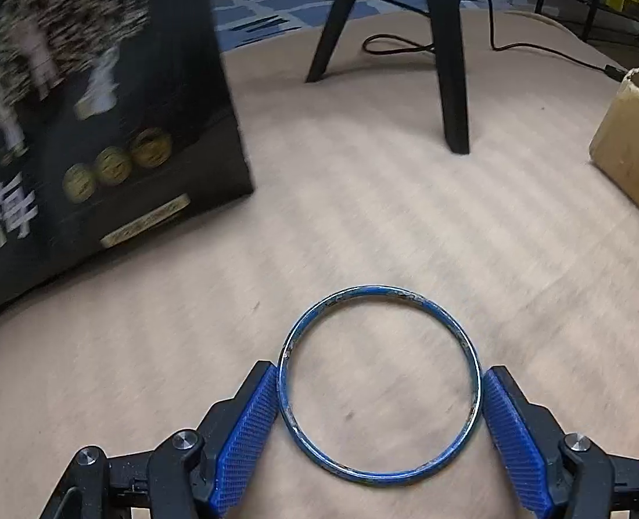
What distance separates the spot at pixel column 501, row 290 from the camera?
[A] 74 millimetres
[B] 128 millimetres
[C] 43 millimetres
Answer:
B
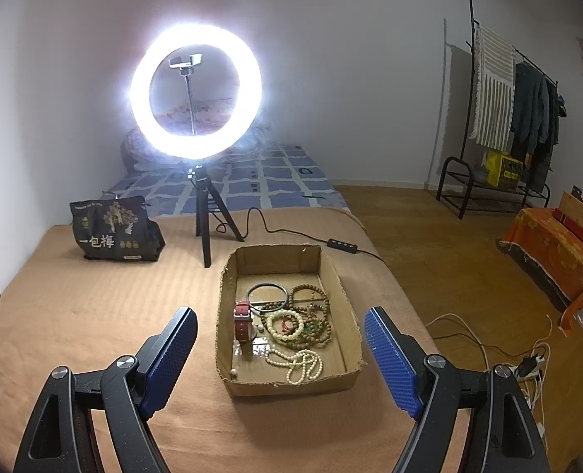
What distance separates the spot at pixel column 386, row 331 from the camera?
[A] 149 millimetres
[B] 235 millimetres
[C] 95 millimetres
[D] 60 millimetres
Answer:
C
